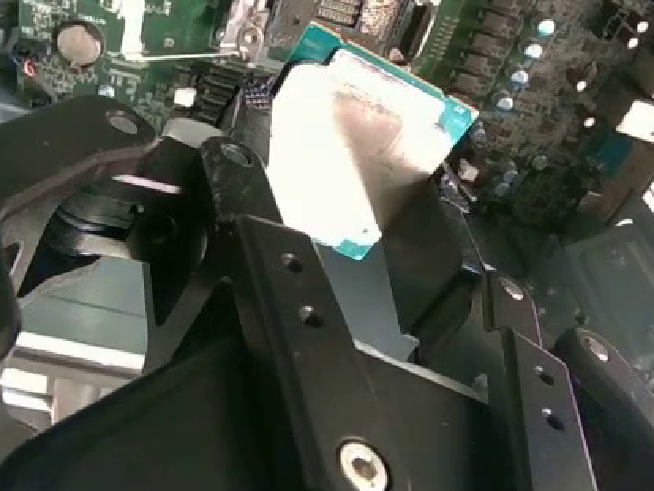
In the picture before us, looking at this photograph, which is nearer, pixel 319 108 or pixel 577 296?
pixel 319 108

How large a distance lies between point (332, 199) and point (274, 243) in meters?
0.057

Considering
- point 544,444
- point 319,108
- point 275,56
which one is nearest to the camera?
point 544,444

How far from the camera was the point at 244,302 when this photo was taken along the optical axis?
82 mm

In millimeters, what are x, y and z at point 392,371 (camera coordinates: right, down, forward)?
(9, 17, 87)

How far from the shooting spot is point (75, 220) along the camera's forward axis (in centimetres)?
10.2

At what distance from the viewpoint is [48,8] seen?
0.277 metres

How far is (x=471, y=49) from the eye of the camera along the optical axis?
11.55 inches

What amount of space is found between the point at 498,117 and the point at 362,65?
196 mm

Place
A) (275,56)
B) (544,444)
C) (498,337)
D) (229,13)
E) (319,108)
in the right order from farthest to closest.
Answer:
1. (275,56)
2. (229,13)
3. (319,108)
4. (498,337)
5. (544,444)

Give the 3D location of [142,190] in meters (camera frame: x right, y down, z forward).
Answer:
(-0.031, -0.009, 0.103)

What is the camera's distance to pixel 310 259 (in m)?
0.089

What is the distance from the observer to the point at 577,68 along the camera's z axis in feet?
0.987

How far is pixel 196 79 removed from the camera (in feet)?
0.961

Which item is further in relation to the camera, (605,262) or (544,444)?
(605,262)

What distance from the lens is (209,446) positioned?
67mm

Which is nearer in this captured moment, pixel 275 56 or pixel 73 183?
pixel 73 183

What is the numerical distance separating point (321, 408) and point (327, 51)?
0.100 metres

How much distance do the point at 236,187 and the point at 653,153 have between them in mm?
266

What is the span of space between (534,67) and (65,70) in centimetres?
22.9

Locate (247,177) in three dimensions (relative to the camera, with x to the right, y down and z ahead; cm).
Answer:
(-1.4, -1.2, 10.7)

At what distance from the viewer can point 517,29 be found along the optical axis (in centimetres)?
28.8

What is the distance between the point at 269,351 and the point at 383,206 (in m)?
0.078
